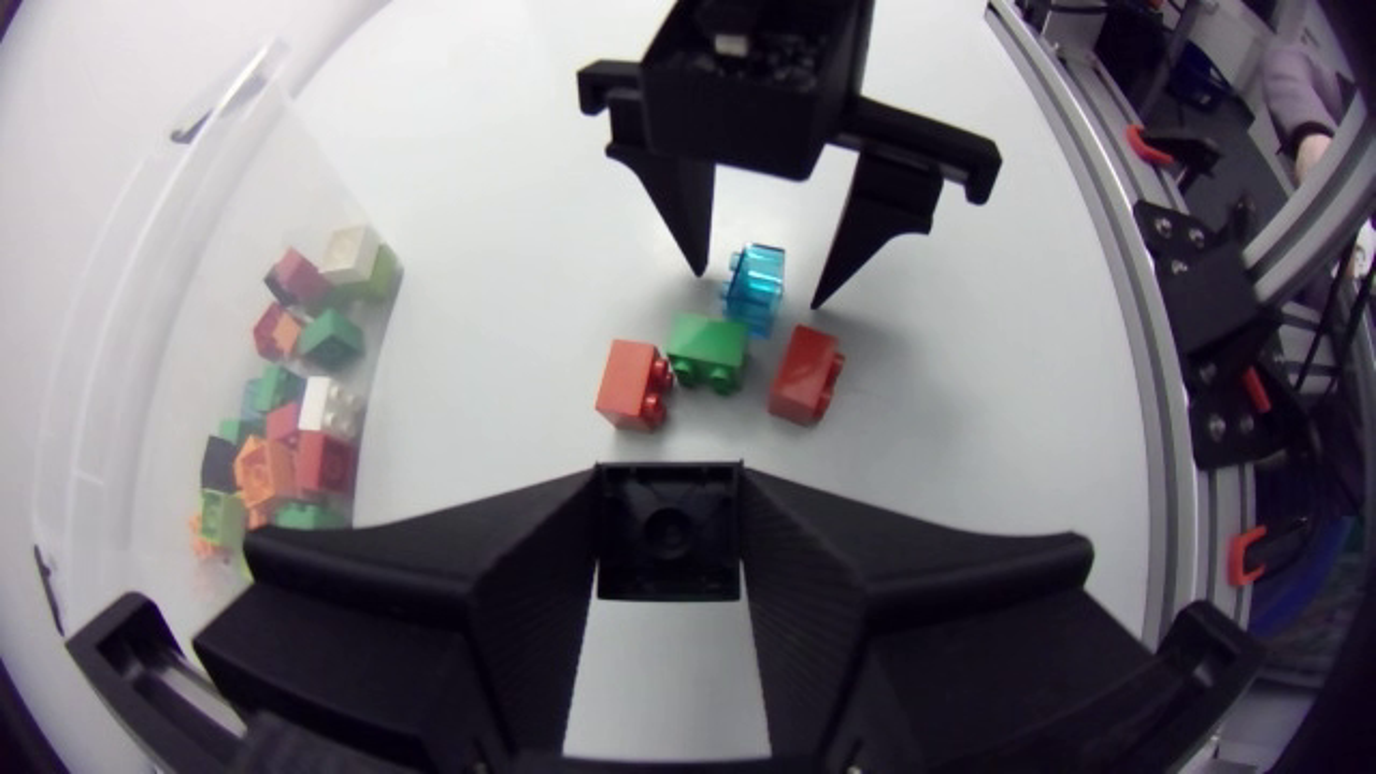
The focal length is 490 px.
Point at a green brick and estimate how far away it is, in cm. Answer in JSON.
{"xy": [704, 351], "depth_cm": 19.7}
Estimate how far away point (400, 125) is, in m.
0.365
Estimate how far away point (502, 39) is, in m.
0.395
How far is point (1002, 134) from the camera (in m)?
0.257
